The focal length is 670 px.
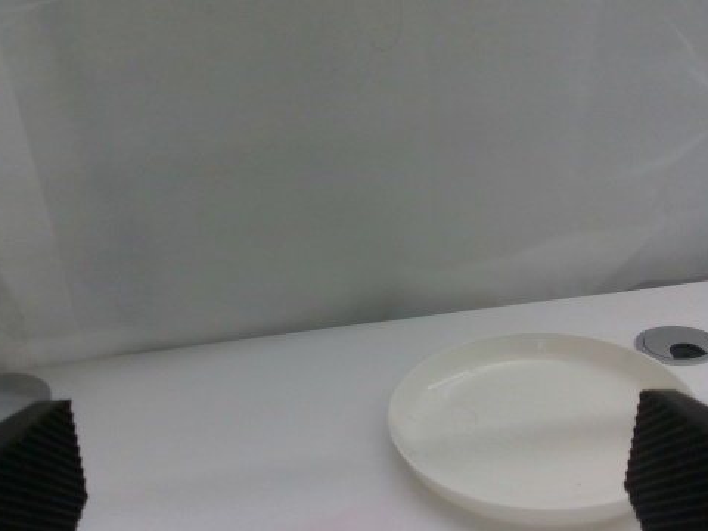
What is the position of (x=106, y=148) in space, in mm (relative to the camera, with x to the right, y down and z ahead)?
(-208, -99, 557)

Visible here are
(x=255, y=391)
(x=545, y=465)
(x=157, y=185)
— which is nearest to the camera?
(x=545, y=465)

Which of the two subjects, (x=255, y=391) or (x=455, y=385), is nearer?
(x=455, y=385)

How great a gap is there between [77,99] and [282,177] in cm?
17.8

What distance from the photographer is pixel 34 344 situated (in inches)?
24.55

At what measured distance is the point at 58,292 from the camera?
60.4cm

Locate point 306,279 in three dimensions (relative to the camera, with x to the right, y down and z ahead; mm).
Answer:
(-44, 13, 616)

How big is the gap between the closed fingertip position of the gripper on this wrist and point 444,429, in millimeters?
335

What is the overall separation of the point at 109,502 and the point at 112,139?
291 mm

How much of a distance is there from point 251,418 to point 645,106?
41.9cm

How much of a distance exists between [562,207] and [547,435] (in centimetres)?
25.5

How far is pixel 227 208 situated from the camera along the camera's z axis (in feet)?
1.916

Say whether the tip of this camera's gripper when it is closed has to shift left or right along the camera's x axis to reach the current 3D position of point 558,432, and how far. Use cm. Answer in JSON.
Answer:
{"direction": "right", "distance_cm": 12.4}

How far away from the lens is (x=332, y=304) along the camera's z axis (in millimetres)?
628

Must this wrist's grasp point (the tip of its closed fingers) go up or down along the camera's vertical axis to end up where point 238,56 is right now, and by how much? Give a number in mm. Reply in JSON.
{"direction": "up", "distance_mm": 200}

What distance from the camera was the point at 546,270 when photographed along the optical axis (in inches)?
24.87

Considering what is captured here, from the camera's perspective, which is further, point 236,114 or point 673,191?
point 673,191

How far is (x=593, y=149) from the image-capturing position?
0.592 metres

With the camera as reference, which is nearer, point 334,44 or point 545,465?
point 545,465

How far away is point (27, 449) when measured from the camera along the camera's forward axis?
9.6 centimetres

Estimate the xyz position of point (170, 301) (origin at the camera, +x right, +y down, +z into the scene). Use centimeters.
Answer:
(-17.1, 3.4, 61.5)

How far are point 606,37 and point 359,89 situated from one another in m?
0.207

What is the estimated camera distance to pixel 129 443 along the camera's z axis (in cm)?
48.9

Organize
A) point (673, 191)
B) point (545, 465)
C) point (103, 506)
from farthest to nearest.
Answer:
1. point (673, 191)
2. point (103, 506)
3. point (545, 465)

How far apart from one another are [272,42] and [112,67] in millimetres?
130

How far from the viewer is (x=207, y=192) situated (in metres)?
0.578

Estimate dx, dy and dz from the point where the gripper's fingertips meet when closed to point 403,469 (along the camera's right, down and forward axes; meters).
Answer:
(0.028, 0.096, 0.298)
